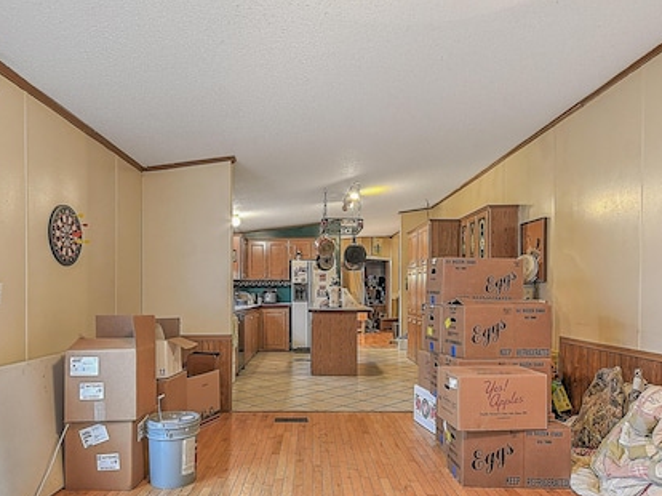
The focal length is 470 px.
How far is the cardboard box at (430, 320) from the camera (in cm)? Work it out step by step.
Endpoints: (432, 304), (430, 339)
Actual span ≈ 30.4 cm
Span in pixels = √((432 − 430)² + (339 − 304)²) = 35 px
Depth = focal length × actual span / span in pixels = 470 × 30.4 / 35 = 408.2 cm
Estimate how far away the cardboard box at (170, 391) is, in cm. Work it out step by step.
Endpoints: (181, 370), (180, 410)
Actual span ≈ 29.9 cm
Span in pixels = √((181 − 180)² + (410 − 370)²) = 40 px
Depth = focal length × actual span / span in pixels = 470 × 29.9 / 40 = 351.3 cm
